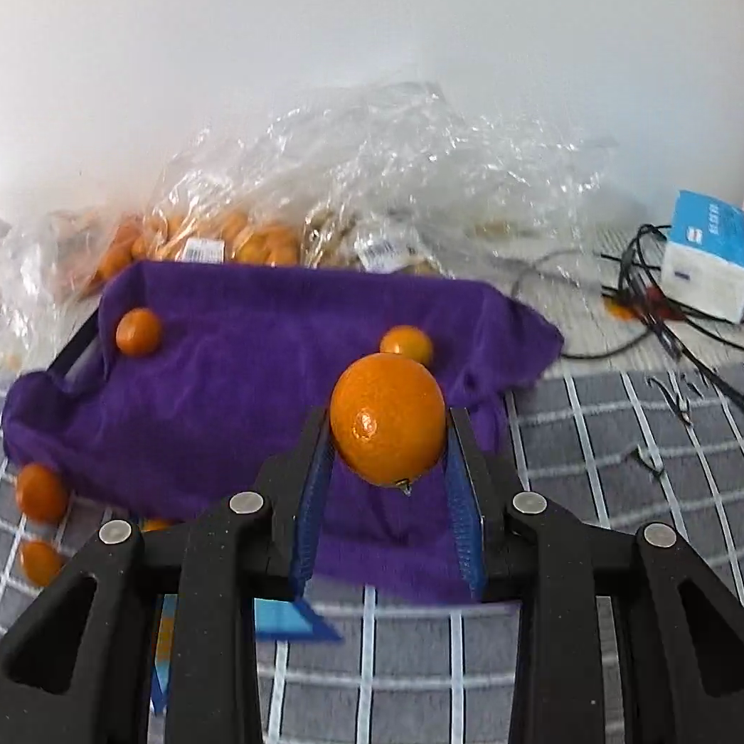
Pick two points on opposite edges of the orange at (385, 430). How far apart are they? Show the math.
Actual size ≈ 3.5 cm
Endpoints: (376, 486), (399, 356)
Apparent size = √((399 − 376)² + (486 − 356)²) = 132 px
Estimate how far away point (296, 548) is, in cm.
6.7
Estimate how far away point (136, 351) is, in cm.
30.8
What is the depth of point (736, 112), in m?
0.345
